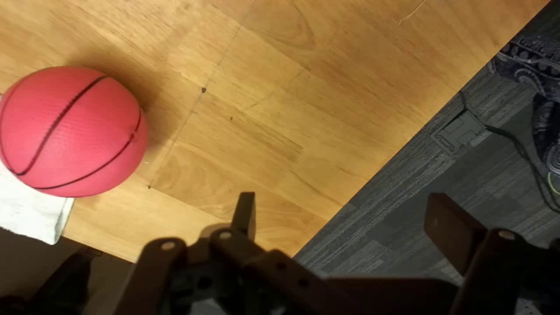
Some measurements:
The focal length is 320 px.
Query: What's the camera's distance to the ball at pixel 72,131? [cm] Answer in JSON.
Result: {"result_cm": 24.6}
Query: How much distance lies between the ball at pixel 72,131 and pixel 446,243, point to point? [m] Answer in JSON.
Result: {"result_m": 0.261}
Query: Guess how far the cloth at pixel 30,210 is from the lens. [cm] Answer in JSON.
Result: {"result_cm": 40.6}
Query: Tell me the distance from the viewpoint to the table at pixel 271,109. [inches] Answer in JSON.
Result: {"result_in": 13.9}
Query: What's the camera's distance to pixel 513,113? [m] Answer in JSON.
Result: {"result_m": 1.361}
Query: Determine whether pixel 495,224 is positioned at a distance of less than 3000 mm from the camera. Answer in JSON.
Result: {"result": true}
